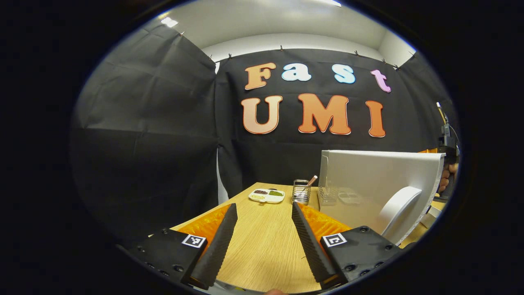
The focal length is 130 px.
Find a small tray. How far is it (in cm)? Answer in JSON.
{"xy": [267, 195], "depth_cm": 56.9}
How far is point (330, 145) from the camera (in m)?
0.789
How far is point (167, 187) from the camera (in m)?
0.551
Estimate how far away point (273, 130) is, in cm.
89.3
